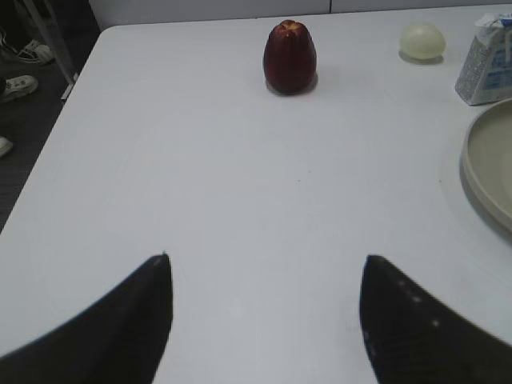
Starting from the current fingertip position, how should the arm move in the gripper frame to reach the milk at (486, 64)? No need to be exact.
9 inches to the right, then 2 inches up, then 13 inches forward.
